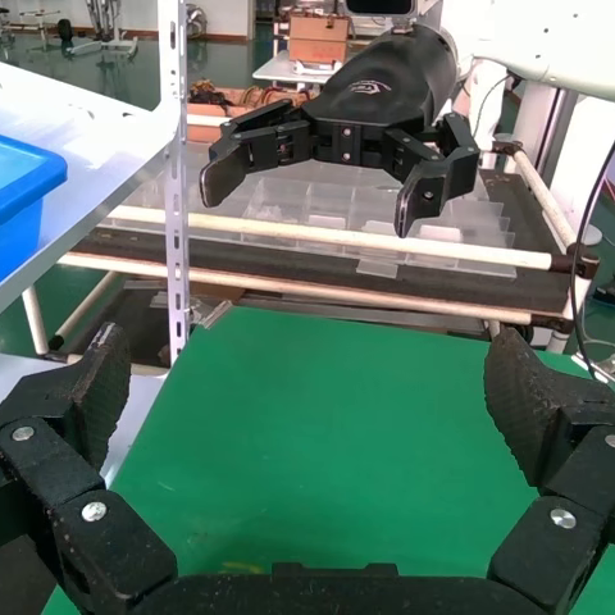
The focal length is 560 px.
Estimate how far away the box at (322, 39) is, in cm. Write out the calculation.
Physical size ≈ 30.0 cm
Endpoints: (290, 38), (346, 41)
Apparent size = √((346 − 290)² + (41 − 38)²) = 56 px
Depth = focal length × physical size / apparent size = 560 × 30.0 / 56 = 300.0 cm
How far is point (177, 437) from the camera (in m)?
0.637
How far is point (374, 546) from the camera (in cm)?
53.6
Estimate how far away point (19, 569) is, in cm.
56.8
